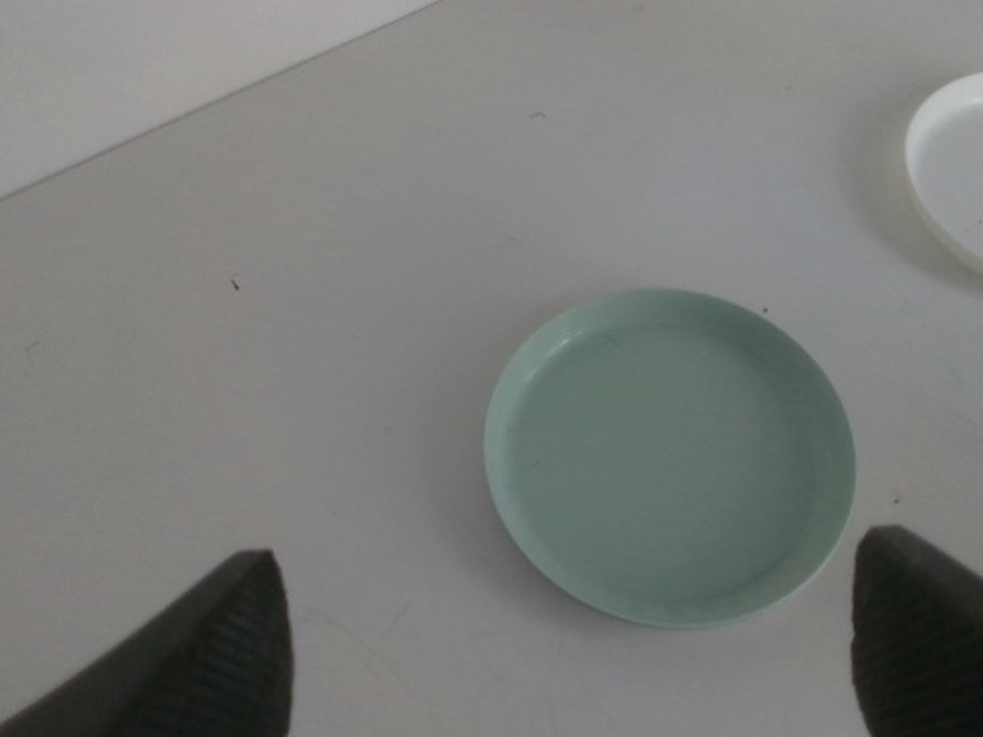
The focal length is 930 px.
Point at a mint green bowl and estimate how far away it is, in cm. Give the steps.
Position in the image: (670, 451)
Endpoints: (486, 458), (855, 458)
Apparent size = 855 - 486 = 369 px
True size ≈ 18.8 cm
Distance from the camera = focal length × true size / apparent size = 930 × 18.8 / 369 = 47.4 cm
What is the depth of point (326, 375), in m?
0.531
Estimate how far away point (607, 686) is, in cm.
43.1
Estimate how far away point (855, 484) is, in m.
0.459
